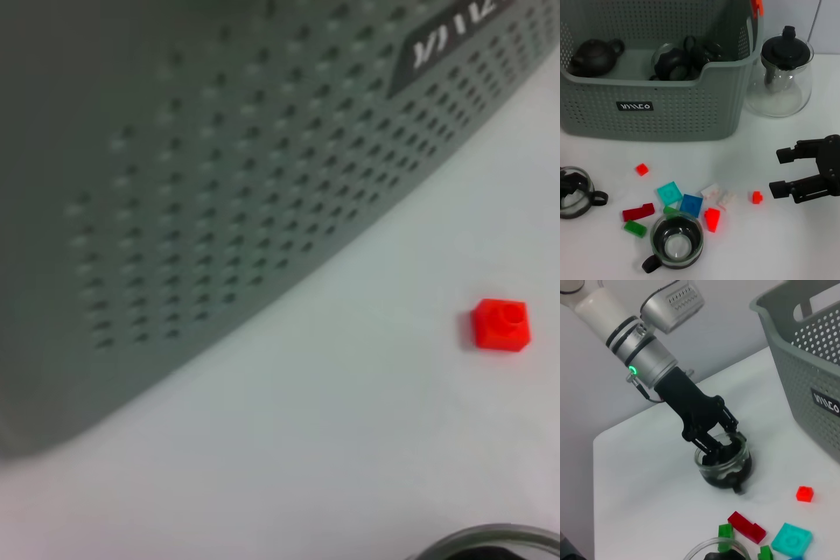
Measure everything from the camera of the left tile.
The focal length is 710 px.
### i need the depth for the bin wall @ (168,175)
Roughly 0.139 m from the viewpoint.

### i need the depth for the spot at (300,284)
About 0.255 m.

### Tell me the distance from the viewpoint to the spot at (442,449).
Its depth is about 0.231 m.

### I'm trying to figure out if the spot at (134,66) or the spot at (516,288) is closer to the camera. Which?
Closer: the spot at (134,66)

